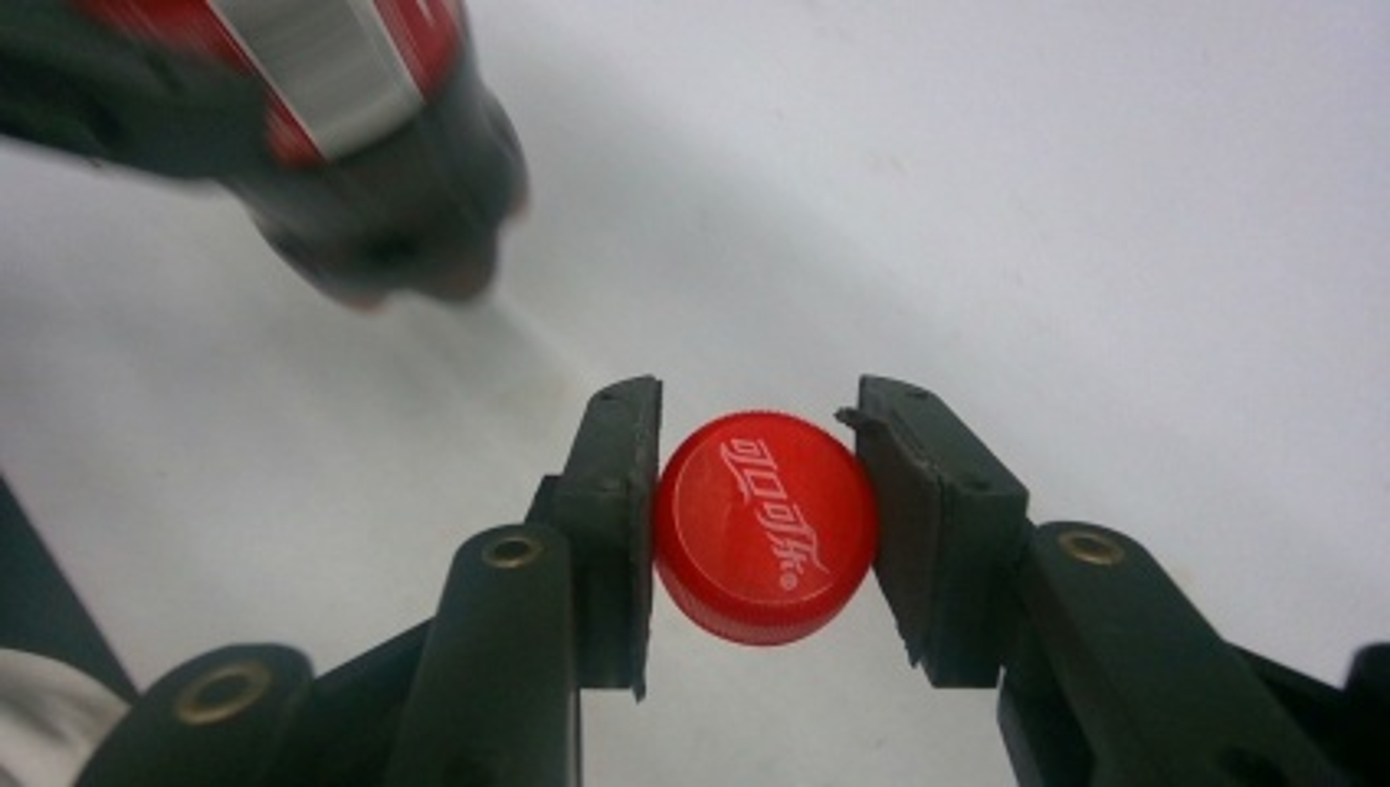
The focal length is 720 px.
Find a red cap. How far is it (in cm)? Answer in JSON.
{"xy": [765, 493], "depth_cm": 8.6}
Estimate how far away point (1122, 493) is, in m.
0.196
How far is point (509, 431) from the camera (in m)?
0.219
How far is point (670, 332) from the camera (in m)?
0.225
